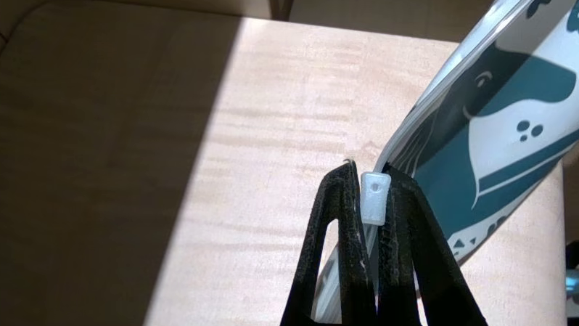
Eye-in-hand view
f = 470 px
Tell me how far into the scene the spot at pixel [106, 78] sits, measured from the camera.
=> The camera is 30.4 cm from the spot at pixel [106, 78].
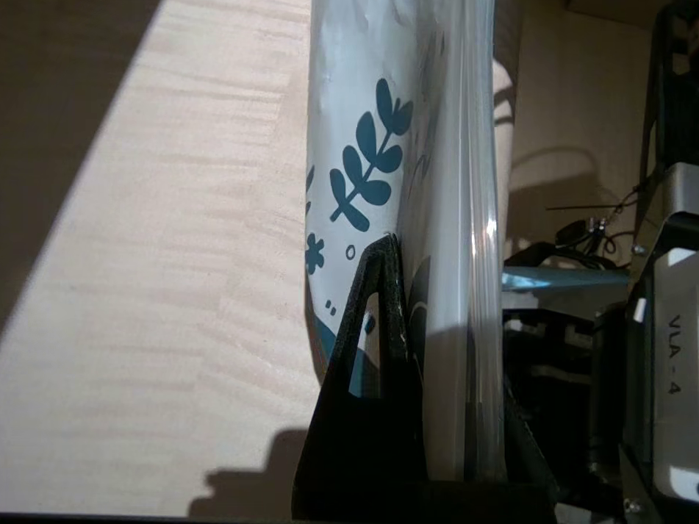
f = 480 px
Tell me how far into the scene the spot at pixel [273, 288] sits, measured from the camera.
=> The camera is 21.1 cm from the spot at pixel [273, 288].
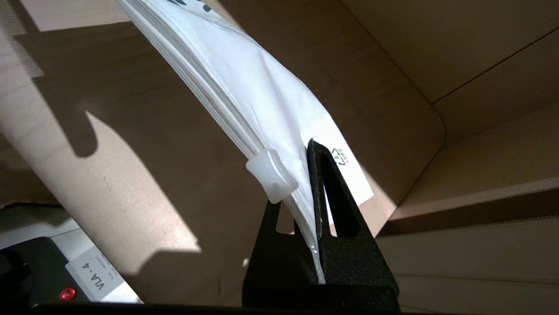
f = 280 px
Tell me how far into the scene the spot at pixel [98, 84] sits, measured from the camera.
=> The camera is 22.0 cm from the spot at pixel [98, 84].
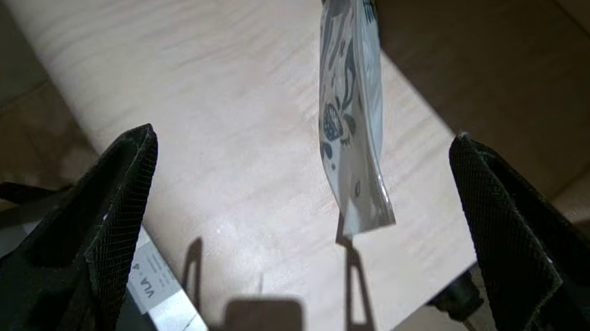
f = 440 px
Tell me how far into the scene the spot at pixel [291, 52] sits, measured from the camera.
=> The camera is 32.2 cm from the spot at pixel [291, 52].
